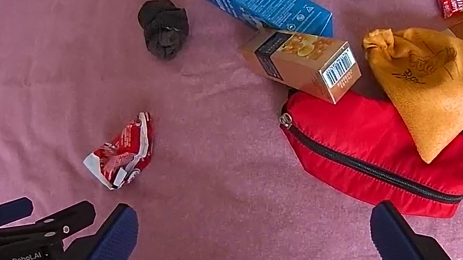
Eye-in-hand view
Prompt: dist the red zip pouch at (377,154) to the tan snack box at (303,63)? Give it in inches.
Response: 4.0

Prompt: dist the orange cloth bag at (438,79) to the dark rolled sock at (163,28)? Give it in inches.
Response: 11.5

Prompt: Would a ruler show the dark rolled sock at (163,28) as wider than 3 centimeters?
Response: Yes.

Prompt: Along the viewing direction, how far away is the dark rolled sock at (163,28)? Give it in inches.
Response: 13.5

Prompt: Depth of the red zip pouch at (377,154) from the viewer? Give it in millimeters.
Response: 253

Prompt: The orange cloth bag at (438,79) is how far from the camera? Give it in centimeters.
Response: 22.3

